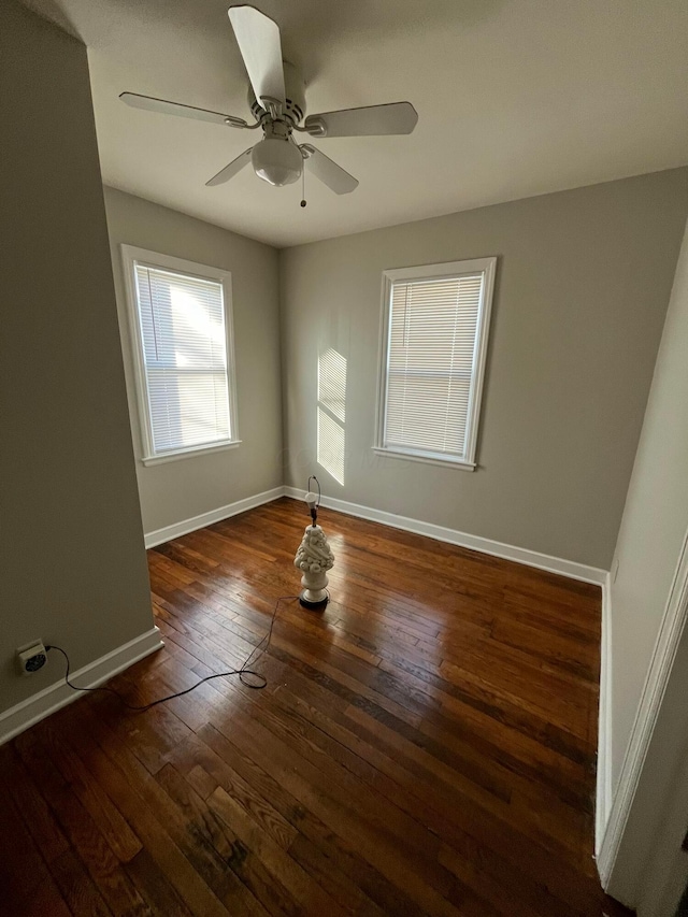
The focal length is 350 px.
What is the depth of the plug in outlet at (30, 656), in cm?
142.4
